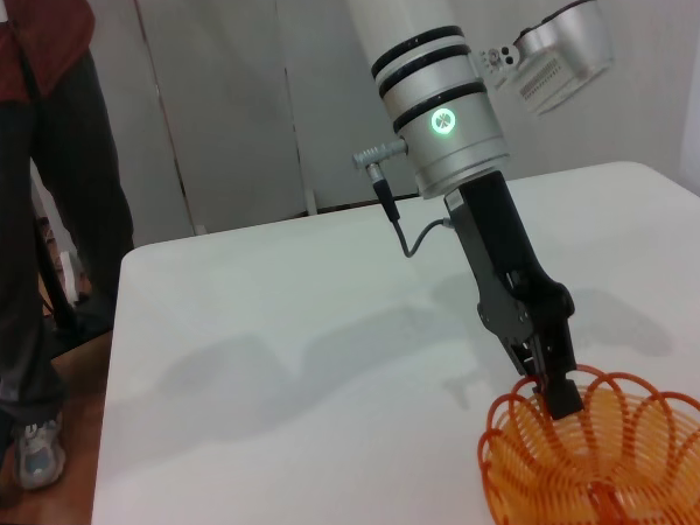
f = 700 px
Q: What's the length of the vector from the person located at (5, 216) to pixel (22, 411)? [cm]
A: Looks like 52.7 cm.
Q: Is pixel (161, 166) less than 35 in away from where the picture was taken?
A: Nope.
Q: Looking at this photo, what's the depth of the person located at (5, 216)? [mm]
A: It's about 1310 mm away.
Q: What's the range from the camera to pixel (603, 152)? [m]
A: It's about 1.039 m away.
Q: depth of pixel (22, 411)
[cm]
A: Roughly 161.2 cm.
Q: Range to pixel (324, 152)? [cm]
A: I'd say 210.2 cm.
